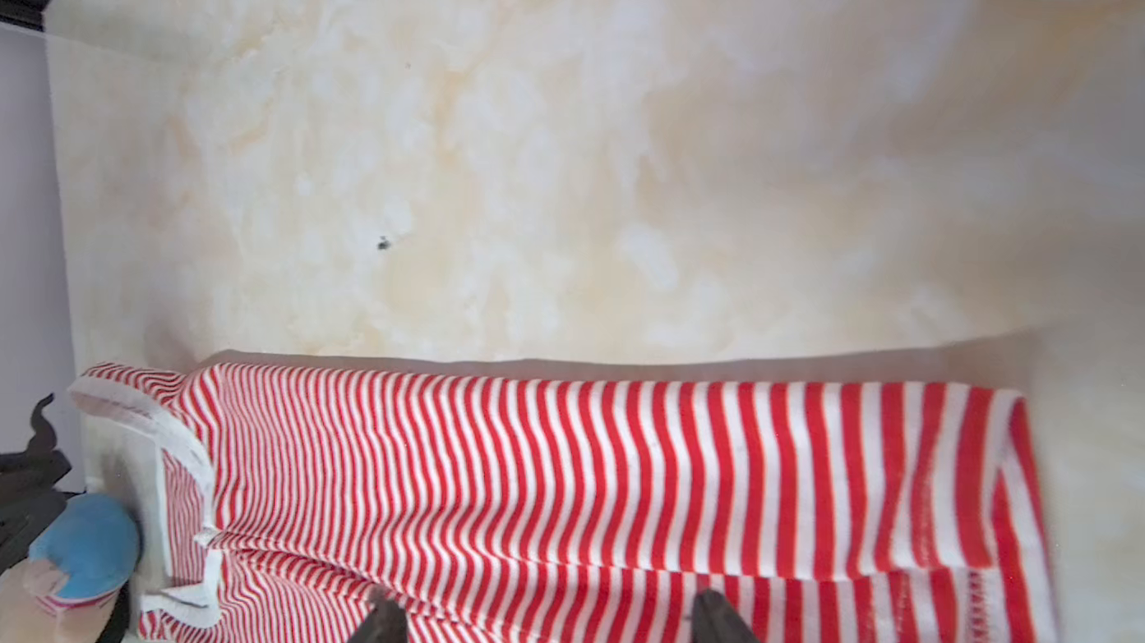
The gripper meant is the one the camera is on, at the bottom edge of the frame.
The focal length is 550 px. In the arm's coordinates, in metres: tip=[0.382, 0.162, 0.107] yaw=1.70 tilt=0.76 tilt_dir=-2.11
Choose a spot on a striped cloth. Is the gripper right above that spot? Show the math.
Striped cloth: pixel (544, 509)
Going straight down, the gripper lands at: (740, 489)
Gap right in the image ≈ -0.078 m
Gap up in the image ≈ -0.022 m
Image right, in the arm's axes = (cos(yaw), sin(yaw)) = (cos(1.70), sin(1.70)) = (-0.129, 0.992)
Image up, in the arm's axes = (-sin(yaw), cos(yaw)) = (-0.992, -0.129)
Move = gap right × image right + gap up × image up = -0.078 × (-0.129, 0.992) + (-0.022) × (-0.992, -0.129) = (0.032, -0.075) m
Goal = tip + move = (0.382, 0.162) + (0.032, -0.075) = (0.414, 0.087) m
Length of the move = √(0.032² + (-0.075)²) = 0.082 m
Lined up (within 0.02 m)? 0.082 ≥ 0.02, so no
